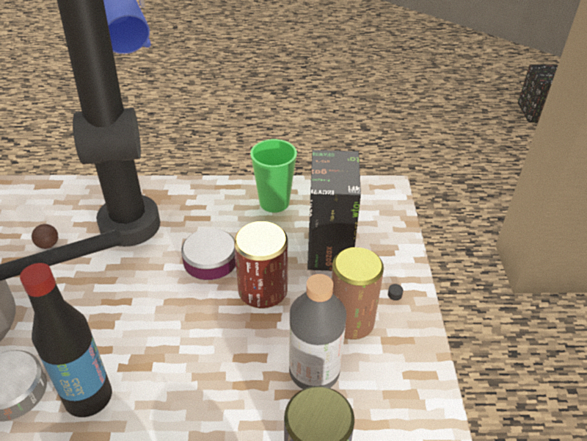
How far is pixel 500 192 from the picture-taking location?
240.2 centimetres

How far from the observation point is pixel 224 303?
33.75 inches

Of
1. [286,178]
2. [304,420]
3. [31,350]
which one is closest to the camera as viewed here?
[304,420]

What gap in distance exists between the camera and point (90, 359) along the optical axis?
0.67m

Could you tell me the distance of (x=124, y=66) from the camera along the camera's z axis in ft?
10.29

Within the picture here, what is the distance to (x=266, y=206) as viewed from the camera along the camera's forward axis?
0.99 metres

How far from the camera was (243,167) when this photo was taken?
2509 mm

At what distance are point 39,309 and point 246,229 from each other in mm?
297

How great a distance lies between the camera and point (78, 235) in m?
0.96

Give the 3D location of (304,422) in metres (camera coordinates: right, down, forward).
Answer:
(0.011, 0.208, 0.605)

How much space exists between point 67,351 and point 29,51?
10.104ft

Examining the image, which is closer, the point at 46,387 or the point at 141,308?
the point at 46,387

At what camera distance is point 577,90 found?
156.6 centimetres

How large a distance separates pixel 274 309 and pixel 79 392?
285 millimetres

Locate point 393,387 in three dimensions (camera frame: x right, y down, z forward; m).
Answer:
(0.130, 0.216, 0.760)

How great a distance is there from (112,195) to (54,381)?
309 millimetres
